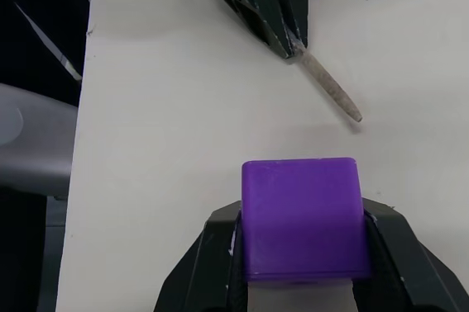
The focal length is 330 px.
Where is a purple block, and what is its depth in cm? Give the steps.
Location: (302, 214)
Opposite edges: (242, 222), (362, 217)
Apparent size = sqrt((362 - 242)**2 + (222 - 217)**2) = 120 px
True size ~ 2.8 cm
Distance from the camera = focal length * true size / apparent size = 330 * 2.8 / 120 = 7.7 cm
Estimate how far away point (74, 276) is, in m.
0.10
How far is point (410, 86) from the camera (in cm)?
11.7
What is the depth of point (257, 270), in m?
0.07
